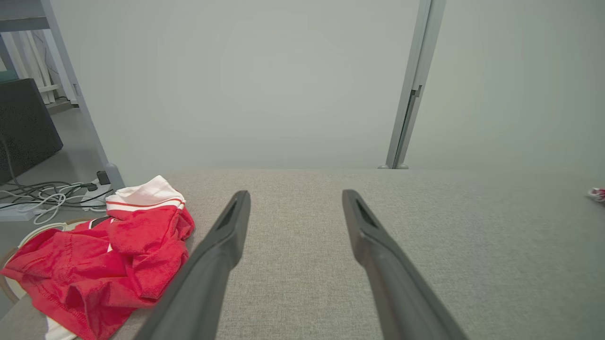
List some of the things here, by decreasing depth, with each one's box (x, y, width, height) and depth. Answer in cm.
1. black power plug: [96, 171, 15, 14], 106.5 cm
2. white power strip: [80, 178, 31, 33], 104.8 cm
3. red cloth garment: [0, 176, 194, 164], 23.7 cm

